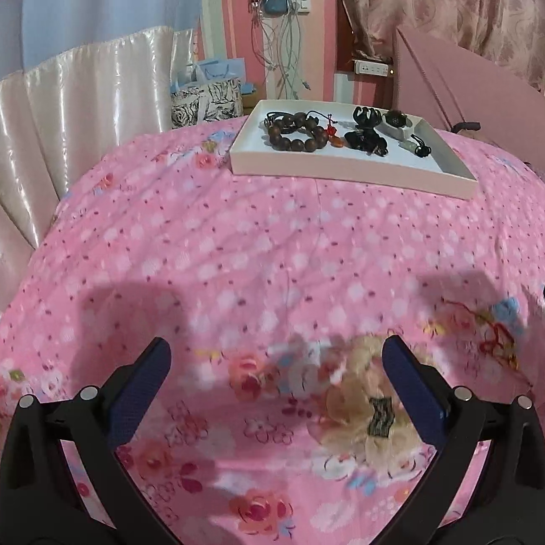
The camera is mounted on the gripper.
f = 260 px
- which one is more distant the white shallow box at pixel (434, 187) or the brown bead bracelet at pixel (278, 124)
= brown bead bracelet
